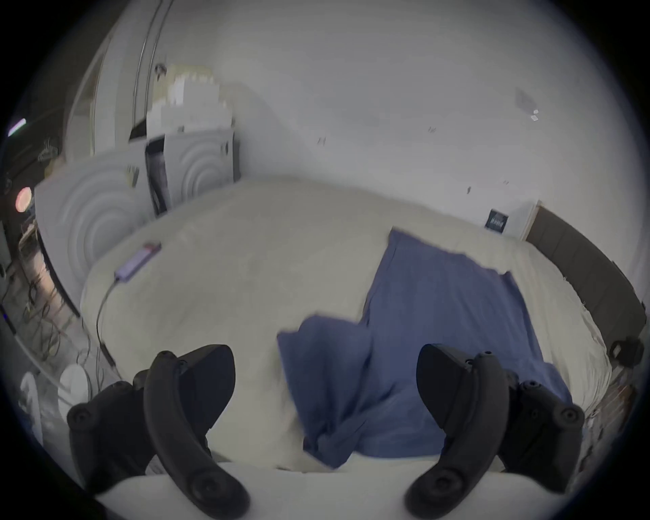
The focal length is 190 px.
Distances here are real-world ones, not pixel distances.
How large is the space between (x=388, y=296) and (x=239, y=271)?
0.32 meters

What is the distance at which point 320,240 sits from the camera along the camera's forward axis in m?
0.52

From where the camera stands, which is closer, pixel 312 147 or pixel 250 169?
pixel 312 147

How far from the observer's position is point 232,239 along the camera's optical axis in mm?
489

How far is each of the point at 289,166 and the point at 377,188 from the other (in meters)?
0.60

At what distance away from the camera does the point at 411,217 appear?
2.558ft

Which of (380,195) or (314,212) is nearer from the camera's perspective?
(314,212)

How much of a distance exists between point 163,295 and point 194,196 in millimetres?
820

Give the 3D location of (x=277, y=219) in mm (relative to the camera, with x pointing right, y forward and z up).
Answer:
(-156, 603, 133)

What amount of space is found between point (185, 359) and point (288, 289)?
1.009ft

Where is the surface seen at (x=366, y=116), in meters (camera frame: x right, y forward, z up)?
(0.240, 0.902, 0.842)

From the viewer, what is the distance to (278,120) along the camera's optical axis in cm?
102.3

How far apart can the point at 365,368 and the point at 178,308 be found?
0.35 metres

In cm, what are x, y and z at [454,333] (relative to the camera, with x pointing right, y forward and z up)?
(24.9, 30.1, -14.1)

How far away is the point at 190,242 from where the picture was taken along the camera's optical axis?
46.4 centimetres

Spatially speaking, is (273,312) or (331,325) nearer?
(331,325)

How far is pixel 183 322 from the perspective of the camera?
0.889 ft

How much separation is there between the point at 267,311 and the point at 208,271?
0.603ft

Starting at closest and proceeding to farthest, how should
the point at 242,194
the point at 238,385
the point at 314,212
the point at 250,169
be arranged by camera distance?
1. the point at 238,385
2. the point at 314,212
3. the point at 242,194
4. the point at 250,169

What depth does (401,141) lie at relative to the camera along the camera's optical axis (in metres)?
0.93

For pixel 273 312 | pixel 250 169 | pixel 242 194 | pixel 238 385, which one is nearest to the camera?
pixel 238 385

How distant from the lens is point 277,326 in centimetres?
29.9

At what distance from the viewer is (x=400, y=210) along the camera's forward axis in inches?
33.14
